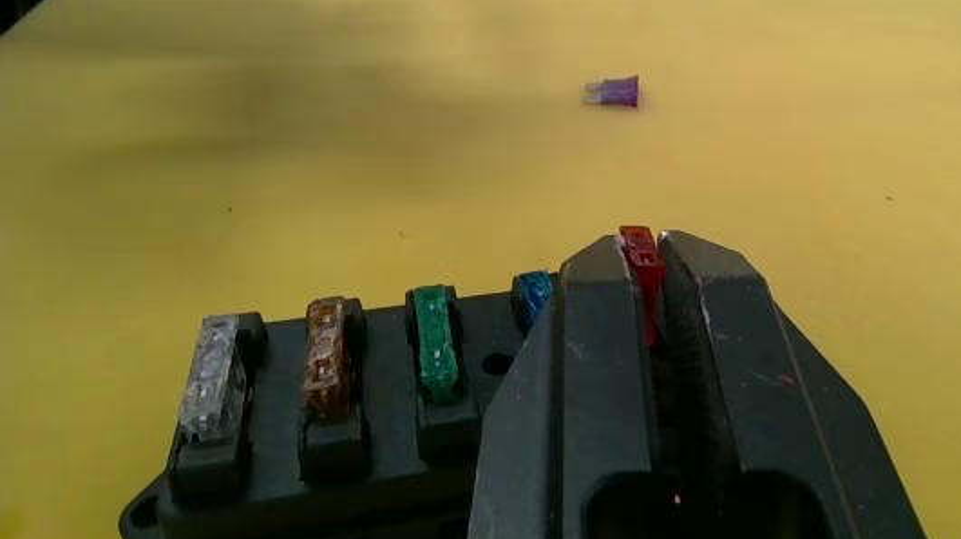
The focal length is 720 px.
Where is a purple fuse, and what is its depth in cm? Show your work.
Pixel: (612, 91)
Endpoints: (585, 92), (637, 92)
Size in the image = 637 − 585 = 52 px
Physical size ≈ 1.7 cm
Depth = focal length × physical size ÷ size in the image = 720 × 1.7 ÷ 52 = 23.5 cm
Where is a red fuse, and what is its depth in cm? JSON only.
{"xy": [641, 252], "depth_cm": 10.4}
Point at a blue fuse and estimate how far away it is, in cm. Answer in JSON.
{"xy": [532, 288], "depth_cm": 12.0}
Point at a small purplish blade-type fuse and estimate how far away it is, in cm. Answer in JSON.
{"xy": [214, 387], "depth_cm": 9.5}
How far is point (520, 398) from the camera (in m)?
0.074
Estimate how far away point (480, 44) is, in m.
0.265
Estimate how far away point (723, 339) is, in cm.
7.1
